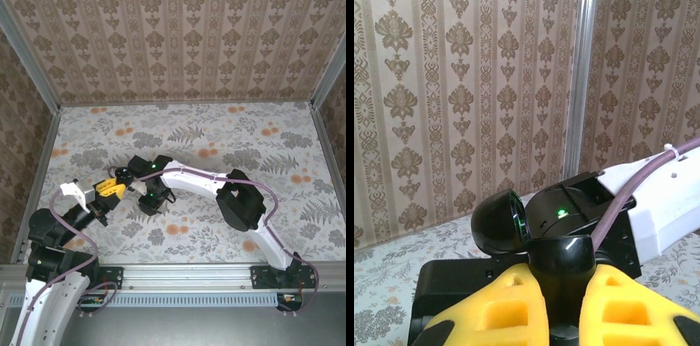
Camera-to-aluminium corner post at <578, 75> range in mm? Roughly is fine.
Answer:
974 mm
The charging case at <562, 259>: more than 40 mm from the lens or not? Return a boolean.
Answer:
True
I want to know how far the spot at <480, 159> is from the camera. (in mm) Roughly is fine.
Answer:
836 mm
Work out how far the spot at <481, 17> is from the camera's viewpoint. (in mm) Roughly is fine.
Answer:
721 mm
